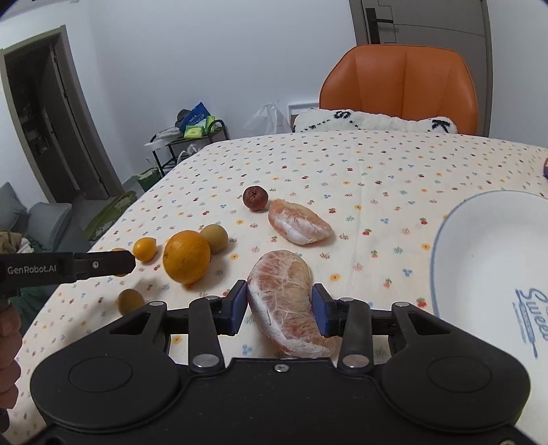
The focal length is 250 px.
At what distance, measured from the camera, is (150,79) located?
1659 millimetres

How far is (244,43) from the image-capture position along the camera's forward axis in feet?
4.454

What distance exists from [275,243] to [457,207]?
154 millimetres

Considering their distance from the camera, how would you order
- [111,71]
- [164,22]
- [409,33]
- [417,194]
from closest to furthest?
[417,194], [409,33], [164,22], [111,71]

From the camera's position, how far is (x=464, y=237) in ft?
0.485

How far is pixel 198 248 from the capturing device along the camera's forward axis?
0.189 m

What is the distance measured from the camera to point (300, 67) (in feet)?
4.558

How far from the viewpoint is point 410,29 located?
100.6 centimetres

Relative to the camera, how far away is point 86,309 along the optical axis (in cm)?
19.7

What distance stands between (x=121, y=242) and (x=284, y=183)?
22.1cm

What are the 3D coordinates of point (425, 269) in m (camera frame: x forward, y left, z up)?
(0.167, -0.108, -0.032)

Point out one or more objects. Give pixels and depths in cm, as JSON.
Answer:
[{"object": "white plate", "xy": [480, 260], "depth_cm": 14.7}, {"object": "peeled pomelo segment", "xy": [286, 298], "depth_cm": 12.2}]

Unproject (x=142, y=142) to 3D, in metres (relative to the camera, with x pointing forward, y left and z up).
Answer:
(2.111, 1.337, 0.812)

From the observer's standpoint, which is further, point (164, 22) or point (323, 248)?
point (164, 22)

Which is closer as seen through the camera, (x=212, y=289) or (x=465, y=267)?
(x=465, y=267)

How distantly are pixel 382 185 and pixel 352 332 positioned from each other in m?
0.223

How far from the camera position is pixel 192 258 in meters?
0.185

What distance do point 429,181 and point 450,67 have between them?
491 millimetres
